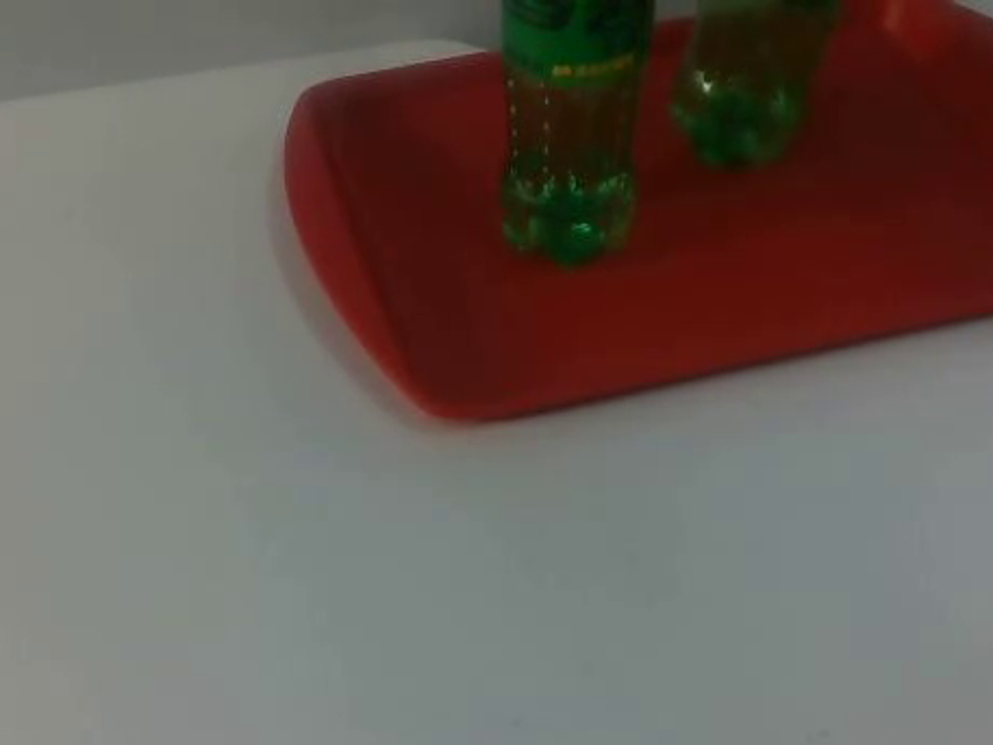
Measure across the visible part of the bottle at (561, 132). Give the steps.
Physical size ≈ 5.3 cm
Edge pixels: (509, 132), (633, 132)
Apparent size = 633 − 509 = 124 px
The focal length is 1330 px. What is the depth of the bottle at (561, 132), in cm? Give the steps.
Distance from the camera = focal length × physical size ÷ apparent size = 1330 × 5.3 ÷ 124 = 56.8 cm
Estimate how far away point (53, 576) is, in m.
0.507
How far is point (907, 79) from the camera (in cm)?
71.2
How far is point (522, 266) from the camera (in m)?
0.616
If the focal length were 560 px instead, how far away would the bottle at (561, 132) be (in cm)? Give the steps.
Distance from the camera = focal length × physical size ÷ apparent size = 560 × 5.3 ÷ 124 = 23.9 cm
